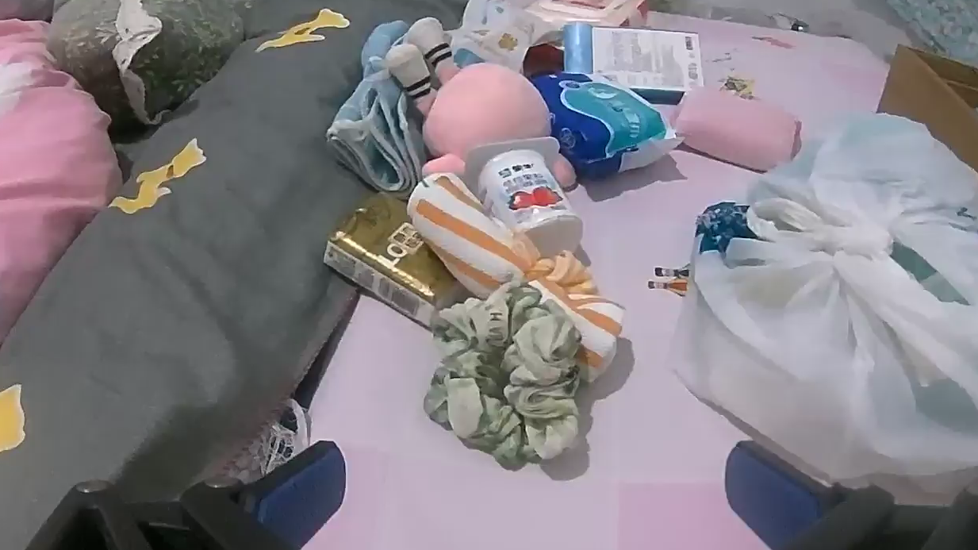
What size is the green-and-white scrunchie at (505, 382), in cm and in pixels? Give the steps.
Real size ≈ 8.0 cm
Edge pixels: (498, 461), (507, 286)
Size in the image = √((507 - 498)² + (461 - 286)²) = 175 px
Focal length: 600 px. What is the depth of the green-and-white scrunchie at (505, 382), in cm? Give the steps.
Distance from the camera = focal length · real size / size in the image = 600 · 8.0 / 175 = 27.4 cm
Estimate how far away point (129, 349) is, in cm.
23.4
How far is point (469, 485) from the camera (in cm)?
26.4
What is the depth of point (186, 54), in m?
0.454
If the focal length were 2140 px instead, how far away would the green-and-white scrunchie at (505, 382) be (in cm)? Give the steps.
Distance from the camera = focal length · real size / size in the image = 2140 · 8.0 / 175 = 97.8 cm
